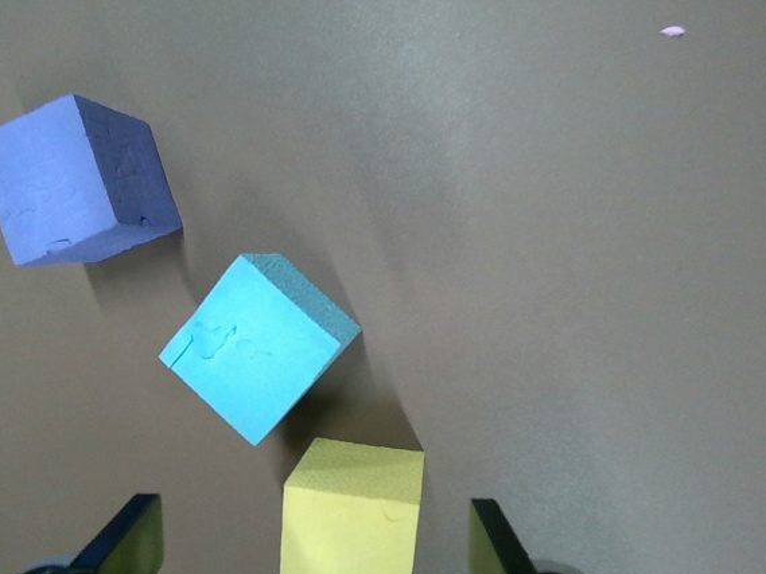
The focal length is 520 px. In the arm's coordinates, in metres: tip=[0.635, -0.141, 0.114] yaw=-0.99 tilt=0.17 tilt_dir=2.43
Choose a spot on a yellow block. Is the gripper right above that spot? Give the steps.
Yellow block: at (352, 494)
Going straight down, the gripper lands at: (366, 413)
Gap right in the picture ≈ 0.001 m
Gap up in the picture ≈ -0.019 m
Picture right, in the arm's axes = (cos(yaw), sin(yaw)) = (cos(-0.99), sin(-0.99)) = (0.549, -0.836)
Picture up, in the arm's axes = (-sin(yaw), cos(yaw)) = (0.836, 0.549)
Move = gap right × picture right + gap up × picture up = 0.001 × (0.549, -0.836) + (-0.019) × (0.836, 0.549) = (-0.015, -0.011) m
Target = tip + move = (0.635, -0.141) + (-0.015, -0.011) = (0.620, -0.152) m
Distance to move = √((-0.015)² + (-0.011)²) = 0.019 m
Lined up (within 0.02 m)? 0.019 < 0.02, so yes
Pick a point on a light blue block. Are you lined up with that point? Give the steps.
Light blue block: at (265, 335)
Going straight down, the gripper lands at: (366, 413)
Gap right in the picture ≈ -0.034 m
Gap up in the picture ≈ 0.052 m
Picture right, in the arm's axes = (cos(yaw), sin(yaw)) = (cos(-0.99), sin(-0.99)) = (0.549, -0.836)
Picture up, in the arm's axes = (-sin(yaw), cos(yaw)) = (0.836, 0.549)
Move = gap right × picture right + gap up × picture up = -0.034 × (0.549, -0.836) + 0.052 × (0.836, 0.549) = (0.025, 0.057) m
Target = tip + move = (0.635, -0.141) + (0.025, 0.057) = (0.660, -0.084) m
Distance to move = √(0.025² + 0.057²) = 0.062 m
Lined up (within 0.02 m)? 0.062 ≥ 0.02, so no
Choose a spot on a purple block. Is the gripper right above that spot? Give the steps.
Purple block: at (70, 171)
Going straight down, the gripper lands at: (366, 413)
Gap right in the picture ≈ -0.120 m
Gap up in the picture ≈ 0.124 m
Picture right, in the arm's axes = (cos(yaw), sin(yaw)) = (cos(-0.99), sin(-0.99)) = (0.549, -0.836)
Picture up, in the arm's axes = (-sin(yaw), cos(yaw)) = (0.836, 0.549)
Move = gap right × picture right + gap up × picture up = -0.120 × (0.549, -0.836) + 0.124 × (0.836, 0.549) = (0.038, 0.168) m
Target = tip + move = (0.635, -0.141) + (0.038, 0.168) = (0.673, 0.027) m
Distance to move = √(0.038² + 0.168²) = 0.172 m
Lined up (within 0.02 m)? 0.172 ≥ 0.02, so no
